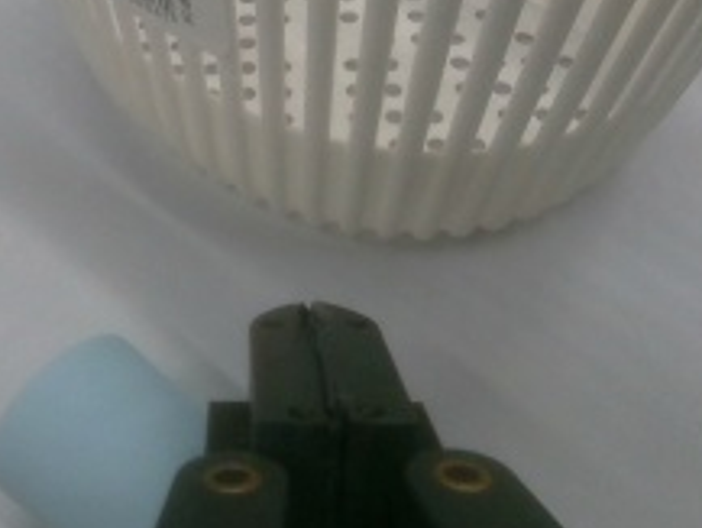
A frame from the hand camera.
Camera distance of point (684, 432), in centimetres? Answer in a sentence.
The range from the camera to point (684, 432) is 14cm.
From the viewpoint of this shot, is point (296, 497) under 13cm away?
Yes
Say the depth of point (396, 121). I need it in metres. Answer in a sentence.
The camera is separated from point (396, 121) by 0.12m.
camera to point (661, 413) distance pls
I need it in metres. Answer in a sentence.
Measured from the camera, point (661, 413) is 0.14m away.
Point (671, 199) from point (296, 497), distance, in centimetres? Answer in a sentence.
Measured point to point, point (671, 199) and point (296, 497) are 12cm apart.
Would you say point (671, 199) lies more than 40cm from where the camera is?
No
